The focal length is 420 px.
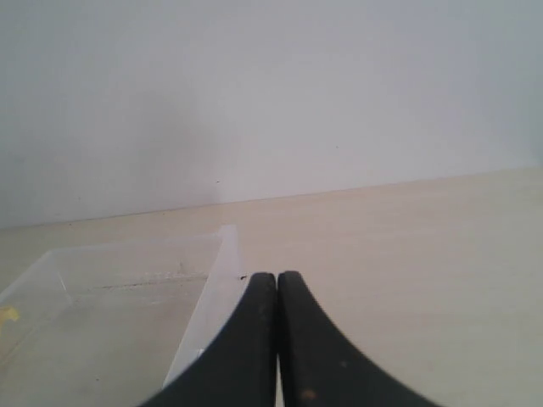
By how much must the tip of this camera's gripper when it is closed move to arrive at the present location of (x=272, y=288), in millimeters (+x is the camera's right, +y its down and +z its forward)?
(-1, -8, -16)

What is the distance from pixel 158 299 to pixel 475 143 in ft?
1.768

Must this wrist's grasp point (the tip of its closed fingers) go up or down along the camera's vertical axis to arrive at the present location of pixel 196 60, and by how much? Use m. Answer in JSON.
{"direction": "up", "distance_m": 0.225}

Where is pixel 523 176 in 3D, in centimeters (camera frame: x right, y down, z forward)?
(40.5, -1.6, 67.3)

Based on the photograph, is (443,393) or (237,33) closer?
(443,393)

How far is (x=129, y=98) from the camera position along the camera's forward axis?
2.178 ft

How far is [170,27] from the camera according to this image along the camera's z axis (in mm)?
614

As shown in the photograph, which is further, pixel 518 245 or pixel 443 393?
pixel 518 245

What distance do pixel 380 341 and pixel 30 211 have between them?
661 mm

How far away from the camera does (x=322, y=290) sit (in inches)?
18.53

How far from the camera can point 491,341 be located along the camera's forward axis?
37.4cm

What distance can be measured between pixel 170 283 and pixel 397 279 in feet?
0.894

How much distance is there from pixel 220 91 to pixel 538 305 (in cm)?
49.4

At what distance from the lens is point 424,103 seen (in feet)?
2.144

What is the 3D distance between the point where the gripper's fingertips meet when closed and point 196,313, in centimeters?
26.3

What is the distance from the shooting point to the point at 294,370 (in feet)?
0.240

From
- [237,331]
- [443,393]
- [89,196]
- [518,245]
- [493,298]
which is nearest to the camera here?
[237,331]

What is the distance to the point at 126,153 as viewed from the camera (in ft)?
2.317

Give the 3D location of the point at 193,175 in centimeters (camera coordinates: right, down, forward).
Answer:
(-13.2, -2.0, 72.2)

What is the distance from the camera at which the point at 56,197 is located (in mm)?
750

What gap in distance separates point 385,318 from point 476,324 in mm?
82

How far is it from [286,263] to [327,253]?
0.056 metres

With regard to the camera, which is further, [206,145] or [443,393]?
[206,145]

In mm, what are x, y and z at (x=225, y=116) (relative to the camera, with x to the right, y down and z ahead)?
(-72, -113, 672)

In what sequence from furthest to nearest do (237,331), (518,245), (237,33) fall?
1. (237,33)
2. (518,245)
3. (237,331)

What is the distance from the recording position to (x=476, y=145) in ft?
2.239

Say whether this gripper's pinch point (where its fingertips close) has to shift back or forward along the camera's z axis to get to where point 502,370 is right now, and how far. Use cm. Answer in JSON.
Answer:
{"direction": "forward", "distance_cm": 22.5}
